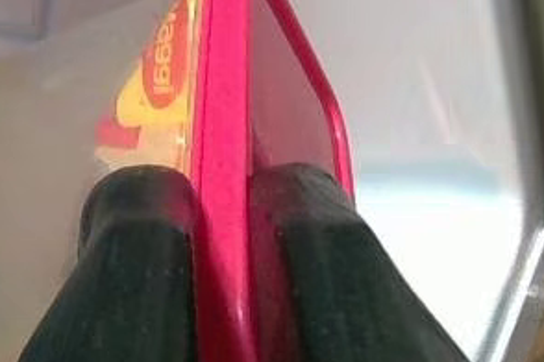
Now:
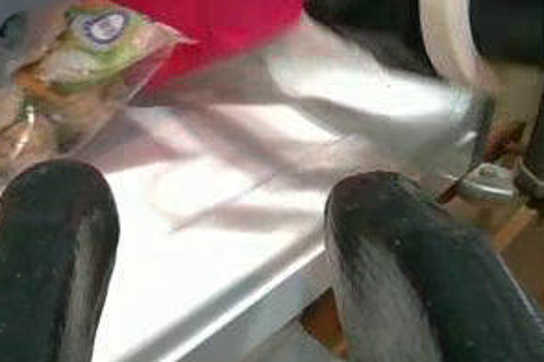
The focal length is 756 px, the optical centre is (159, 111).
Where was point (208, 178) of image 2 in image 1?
out of view
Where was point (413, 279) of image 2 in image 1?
on the gripper
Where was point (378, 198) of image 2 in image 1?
on the gripper
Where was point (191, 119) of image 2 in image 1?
out of view
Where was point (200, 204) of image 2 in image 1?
out of view
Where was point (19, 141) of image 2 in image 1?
out of view
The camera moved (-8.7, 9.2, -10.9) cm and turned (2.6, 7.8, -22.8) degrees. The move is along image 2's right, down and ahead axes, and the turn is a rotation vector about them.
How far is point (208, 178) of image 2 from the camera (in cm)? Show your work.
In image 1: out of view, so can't triangulate
Depth by eye ~ 27.8 cm
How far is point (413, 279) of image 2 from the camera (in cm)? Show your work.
In image 1: it moves with the camera, so can't triangulate
Depth by eye ~ 7.2 cm
